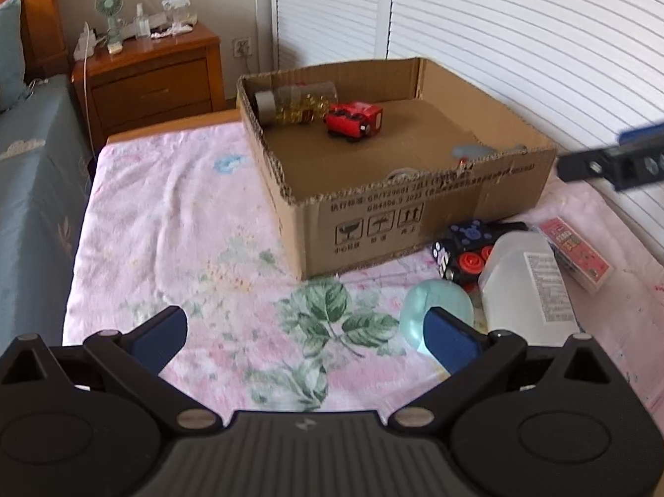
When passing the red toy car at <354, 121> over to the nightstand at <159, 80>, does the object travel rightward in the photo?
no
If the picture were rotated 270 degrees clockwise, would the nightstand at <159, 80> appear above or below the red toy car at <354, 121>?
below
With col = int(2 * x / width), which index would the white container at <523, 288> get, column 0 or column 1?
column 1
